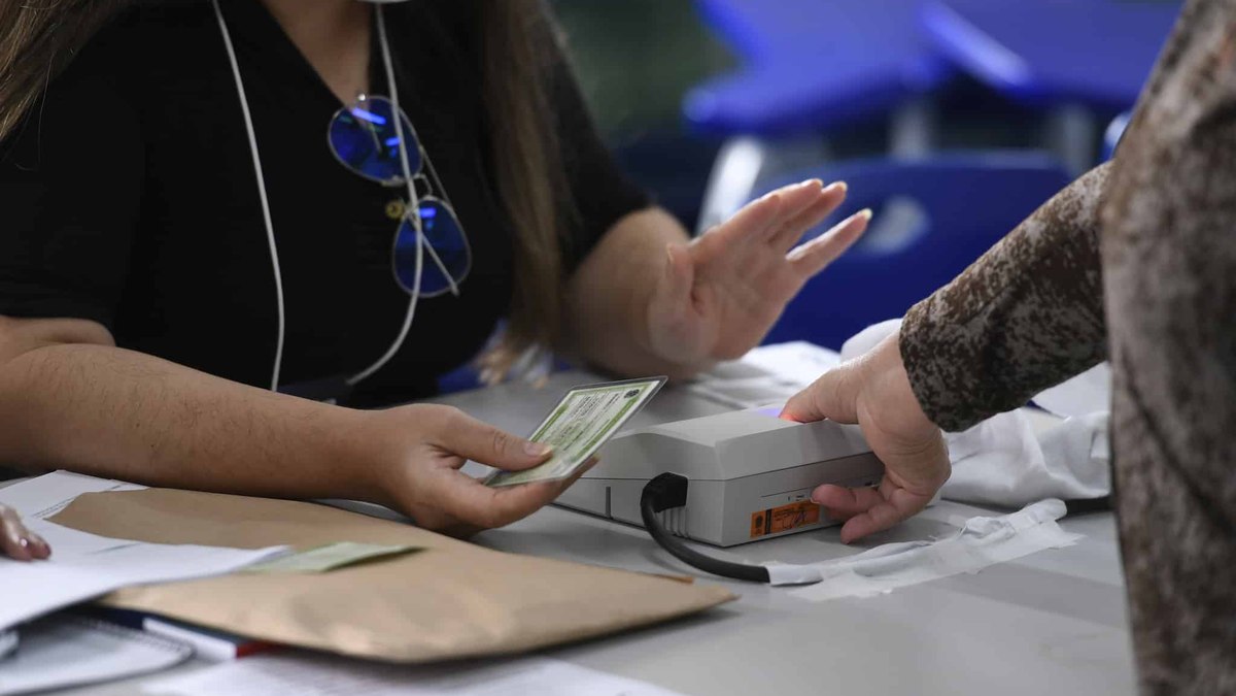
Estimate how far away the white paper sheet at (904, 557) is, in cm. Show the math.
Opposite edges: (769, 585), (1061, 518)
Real size: about 16.3 cm
Size in the image = sqrt((1061 - 769)^2 + (585 - 518)^2) = 300 px
Focal length: about 3650 px
Distance = focal length * real size / size in the image = 3650 * 16.3 / 300 = 198.3 cm
